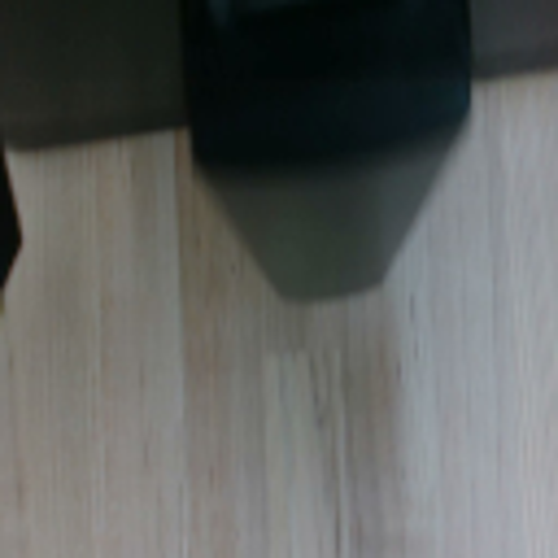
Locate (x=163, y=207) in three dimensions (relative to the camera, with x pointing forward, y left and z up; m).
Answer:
(0.224, 0.048, 0.022)

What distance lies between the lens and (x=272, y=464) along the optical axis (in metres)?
0.216

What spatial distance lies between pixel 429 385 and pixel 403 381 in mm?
10

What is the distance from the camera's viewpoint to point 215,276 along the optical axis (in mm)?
221

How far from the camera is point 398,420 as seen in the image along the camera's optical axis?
21.2 cm

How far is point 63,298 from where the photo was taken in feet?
0.744

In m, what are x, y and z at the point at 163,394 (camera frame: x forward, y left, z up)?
(0.222, 0.048, -0.036)

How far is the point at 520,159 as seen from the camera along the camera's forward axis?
210 mm

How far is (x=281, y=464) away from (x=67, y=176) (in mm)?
126

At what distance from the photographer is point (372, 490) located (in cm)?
21.2

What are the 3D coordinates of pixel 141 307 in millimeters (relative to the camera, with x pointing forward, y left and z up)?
(224, 57, -9)

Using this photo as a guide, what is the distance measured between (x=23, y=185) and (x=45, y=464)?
0.088 m

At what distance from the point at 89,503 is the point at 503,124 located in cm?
20.1

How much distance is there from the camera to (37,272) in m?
0.228

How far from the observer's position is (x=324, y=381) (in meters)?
0.215

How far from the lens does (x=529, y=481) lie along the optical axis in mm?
206

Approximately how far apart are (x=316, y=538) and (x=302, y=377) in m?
0.047

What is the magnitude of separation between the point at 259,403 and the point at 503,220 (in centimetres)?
11.0
